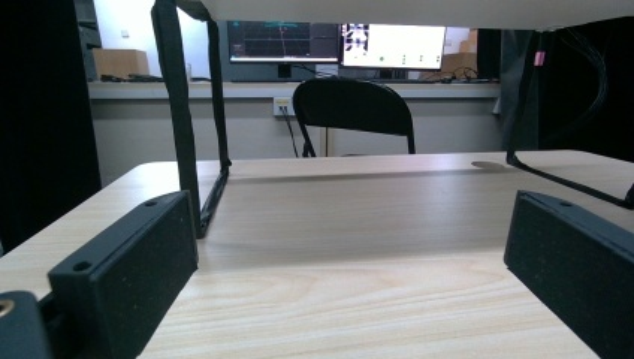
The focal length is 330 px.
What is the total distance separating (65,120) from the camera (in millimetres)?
1144

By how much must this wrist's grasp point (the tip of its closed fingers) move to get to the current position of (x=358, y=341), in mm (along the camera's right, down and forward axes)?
(15, 89, 81)

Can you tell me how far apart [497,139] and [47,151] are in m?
2.062

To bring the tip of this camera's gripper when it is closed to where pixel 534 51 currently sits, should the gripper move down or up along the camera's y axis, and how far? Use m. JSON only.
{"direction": "up", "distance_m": 0.211}

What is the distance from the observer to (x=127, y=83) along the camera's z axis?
4.686 ft

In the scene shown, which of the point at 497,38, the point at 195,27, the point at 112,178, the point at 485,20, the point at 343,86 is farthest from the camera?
the point at 195,27

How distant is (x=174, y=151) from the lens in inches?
60.86

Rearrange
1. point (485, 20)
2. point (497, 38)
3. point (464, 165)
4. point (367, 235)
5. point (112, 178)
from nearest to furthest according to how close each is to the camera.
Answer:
point (367, 235)
point (485, 20)
point (464, 165)
point (112, 178)
point (497, 38)

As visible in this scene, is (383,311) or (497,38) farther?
(497,38)

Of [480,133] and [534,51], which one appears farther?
[480,133]

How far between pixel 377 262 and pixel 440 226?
0.106 metres

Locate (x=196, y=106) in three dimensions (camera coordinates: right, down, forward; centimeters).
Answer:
(-55.3, -33.8, 149.4)

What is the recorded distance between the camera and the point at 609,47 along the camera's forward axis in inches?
48.73

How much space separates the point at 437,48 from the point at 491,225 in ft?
5.814

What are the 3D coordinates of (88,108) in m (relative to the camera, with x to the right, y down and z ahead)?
(-0.832, -0.263, 1.178)

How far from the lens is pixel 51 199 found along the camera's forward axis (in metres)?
1.188

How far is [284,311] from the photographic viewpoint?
22.1 centimetres

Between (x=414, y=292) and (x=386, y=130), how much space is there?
88.8cm

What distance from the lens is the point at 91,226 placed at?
347mm

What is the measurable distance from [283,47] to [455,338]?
1.799 metres

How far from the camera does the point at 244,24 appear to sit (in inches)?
67.44

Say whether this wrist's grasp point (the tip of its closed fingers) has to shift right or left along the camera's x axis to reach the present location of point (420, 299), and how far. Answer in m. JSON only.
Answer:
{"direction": "right", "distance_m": 0.064}

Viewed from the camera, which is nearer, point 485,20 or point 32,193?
point 485,20

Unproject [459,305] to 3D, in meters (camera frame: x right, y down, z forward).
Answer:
(0.099, 0.087, 0.225)

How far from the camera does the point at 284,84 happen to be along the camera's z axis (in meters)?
1.552

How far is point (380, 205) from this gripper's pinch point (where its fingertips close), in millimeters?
298

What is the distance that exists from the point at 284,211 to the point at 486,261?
0.217 meters
